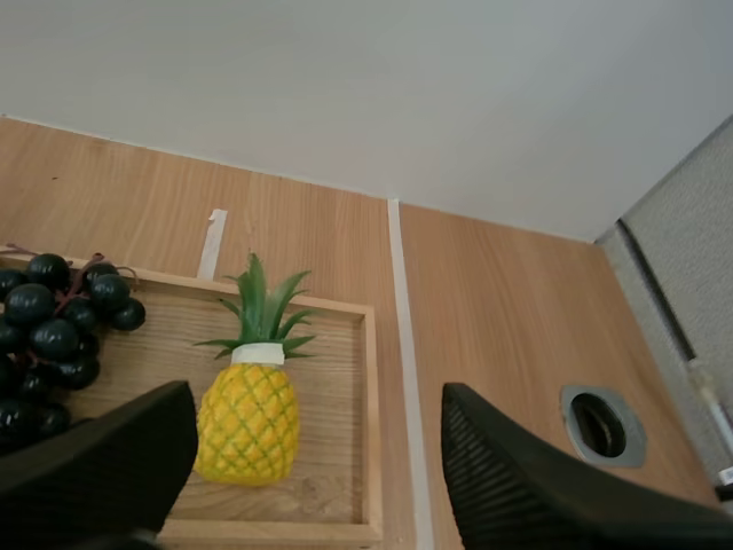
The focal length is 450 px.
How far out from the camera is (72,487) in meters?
0.07

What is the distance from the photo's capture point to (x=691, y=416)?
0.40 m

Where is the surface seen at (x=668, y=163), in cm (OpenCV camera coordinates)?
(30.1, -11.7, 44.2)

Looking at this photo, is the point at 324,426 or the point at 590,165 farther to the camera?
the point at 590,165

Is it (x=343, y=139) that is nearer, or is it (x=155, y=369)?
(x=155, y=369)

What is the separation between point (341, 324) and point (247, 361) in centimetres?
10.6

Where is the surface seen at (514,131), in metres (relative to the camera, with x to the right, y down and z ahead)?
(0.133, -0.136, 0.404)

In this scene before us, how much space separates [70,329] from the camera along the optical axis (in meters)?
0.23

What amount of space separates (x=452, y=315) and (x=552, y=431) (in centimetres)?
12.4

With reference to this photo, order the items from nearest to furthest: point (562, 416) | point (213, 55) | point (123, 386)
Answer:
point (123, 386) < point (213, 55) < point (562, 416)

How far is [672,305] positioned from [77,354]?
19.68 inches

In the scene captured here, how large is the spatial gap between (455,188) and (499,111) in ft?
0.30

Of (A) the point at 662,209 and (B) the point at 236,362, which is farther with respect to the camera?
(A) the point at 662,209

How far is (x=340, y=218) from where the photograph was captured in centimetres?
42.5

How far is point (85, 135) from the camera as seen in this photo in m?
0.39

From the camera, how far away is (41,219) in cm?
33.0

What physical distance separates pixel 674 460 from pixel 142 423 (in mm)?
441

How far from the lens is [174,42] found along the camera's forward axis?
330 millimetres

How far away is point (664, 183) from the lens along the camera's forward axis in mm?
460

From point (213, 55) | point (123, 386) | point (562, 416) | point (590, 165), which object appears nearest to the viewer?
point (123, 386)

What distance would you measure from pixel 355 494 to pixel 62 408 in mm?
172

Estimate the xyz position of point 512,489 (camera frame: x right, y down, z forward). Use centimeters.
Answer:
(2.3, 3.4, 7.1)

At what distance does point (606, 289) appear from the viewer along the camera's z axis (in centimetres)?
48.7
